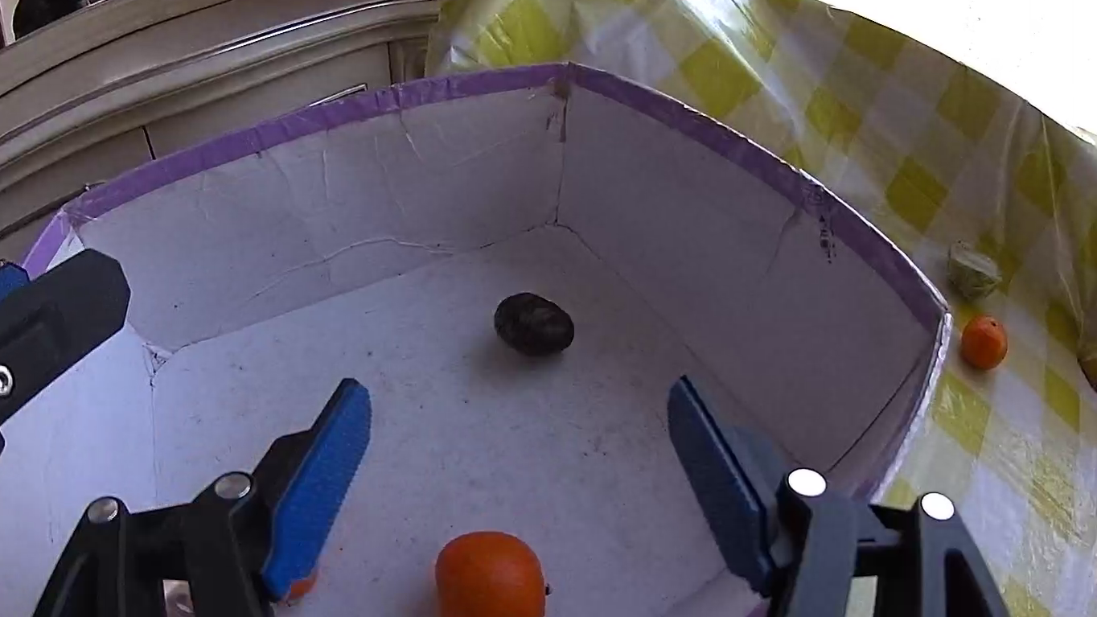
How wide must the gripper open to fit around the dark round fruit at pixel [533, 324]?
Around 2.9 cm.
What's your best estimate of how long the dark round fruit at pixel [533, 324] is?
Around 4.2 cm.
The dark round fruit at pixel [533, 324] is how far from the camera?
Around 25.0 cm.
